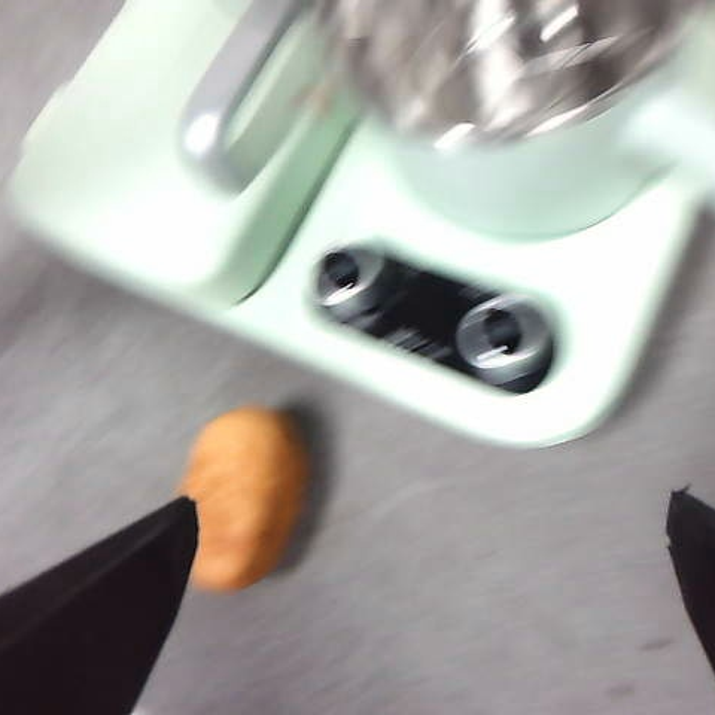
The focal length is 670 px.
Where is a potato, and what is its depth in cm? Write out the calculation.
Location: (248, 495)
Edge pixels: (245, 407), (245, 587)
Size in pixels = 587 - 407 = 180 px
Actual size ≈ 8.9 cm
Distance = focal length × actual size / size in pixels = 670 × 8.9 / 180 = 33.1 cm
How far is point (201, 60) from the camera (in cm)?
37.5
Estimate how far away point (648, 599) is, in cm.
31.1
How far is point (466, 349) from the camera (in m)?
0.296
